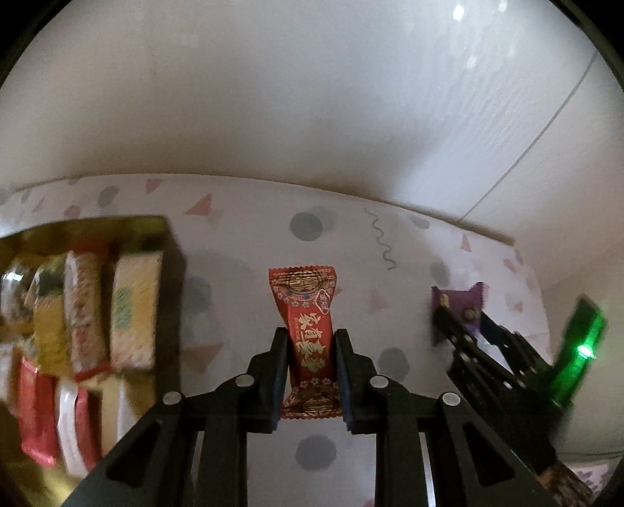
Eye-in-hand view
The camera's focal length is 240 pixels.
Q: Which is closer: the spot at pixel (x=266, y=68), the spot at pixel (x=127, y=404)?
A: The spot at pixel (x=127, y=404) is in front.
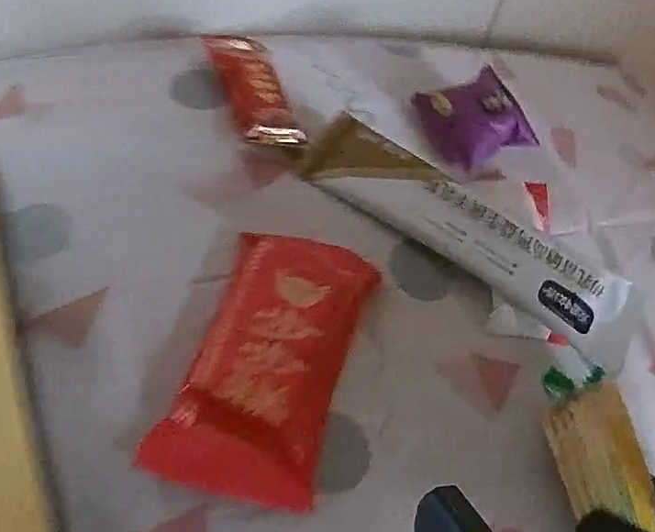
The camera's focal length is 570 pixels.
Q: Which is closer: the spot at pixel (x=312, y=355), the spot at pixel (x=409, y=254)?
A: The spot at pixel (x=312, y=355) is in front.
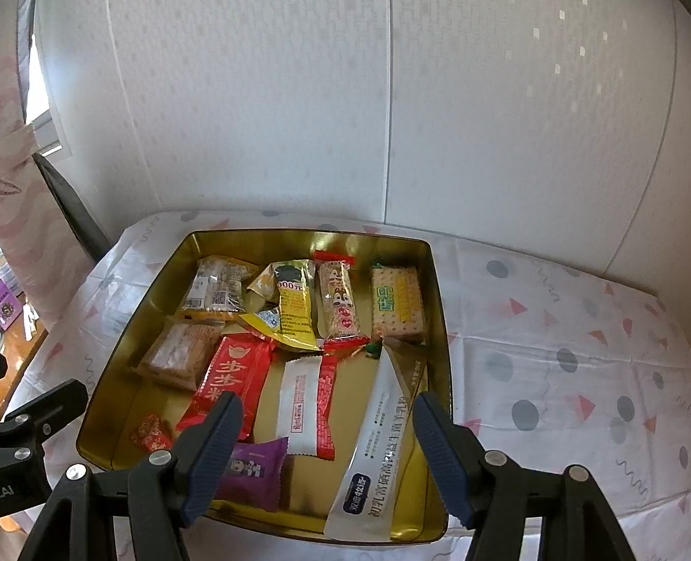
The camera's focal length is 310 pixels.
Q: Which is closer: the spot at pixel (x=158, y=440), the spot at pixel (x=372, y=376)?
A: The spot at pixel (x=158, y=440) is in front.
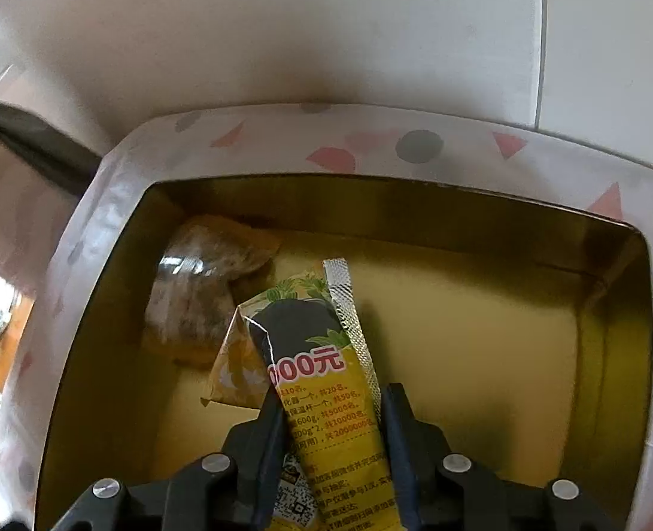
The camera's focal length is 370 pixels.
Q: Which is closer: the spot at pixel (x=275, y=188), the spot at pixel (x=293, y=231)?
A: The spot at pixel (x=275, y=188) is in front.
